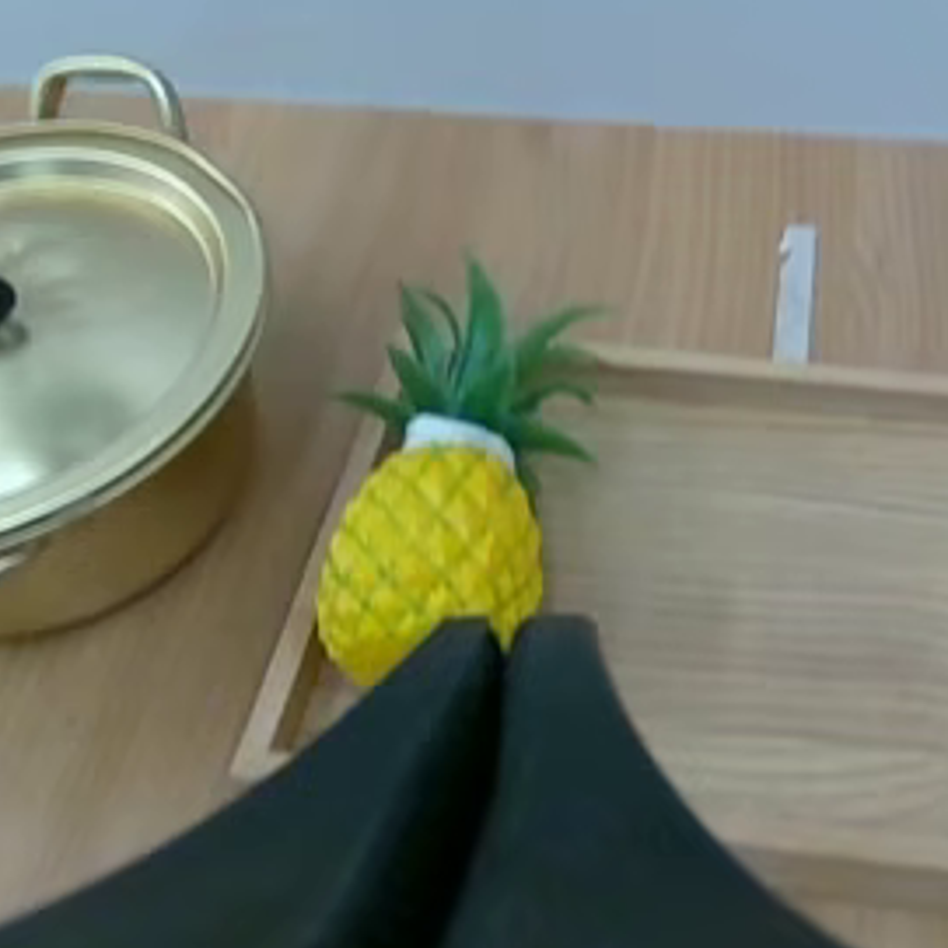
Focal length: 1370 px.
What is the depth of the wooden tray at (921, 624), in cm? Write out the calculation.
Physical size ≈ 13.1 cm
Edges: (899, 901), (946, 378)
Size in the image = √((946 - 899)² + (901 - 378)²) = 525 px
Distance from the camera = focal length · physical size / size in the image = 1370 · 13.1 / 525 = 34.2 cm
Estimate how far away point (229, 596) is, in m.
0.350
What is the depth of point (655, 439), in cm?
36.8
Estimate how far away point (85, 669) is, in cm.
33.8
